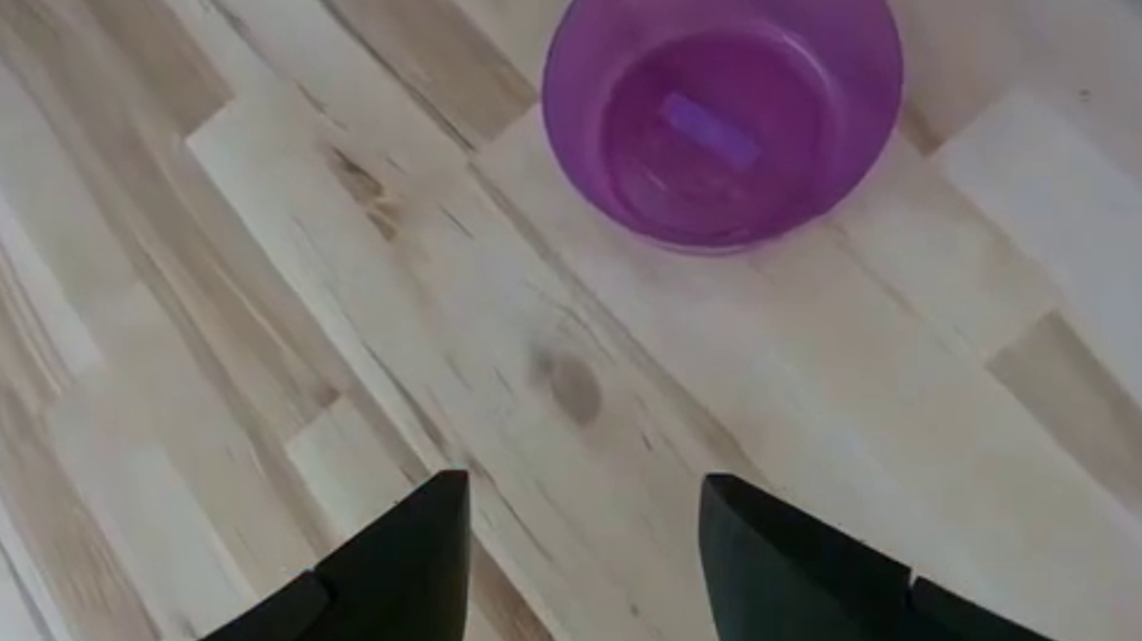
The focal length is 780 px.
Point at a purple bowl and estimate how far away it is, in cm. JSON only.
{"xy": [723, 66], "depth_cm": 30.5}
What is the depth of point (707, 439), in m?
0.290
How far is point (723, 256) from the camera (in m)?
0.298
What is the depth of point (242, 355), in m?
0.334
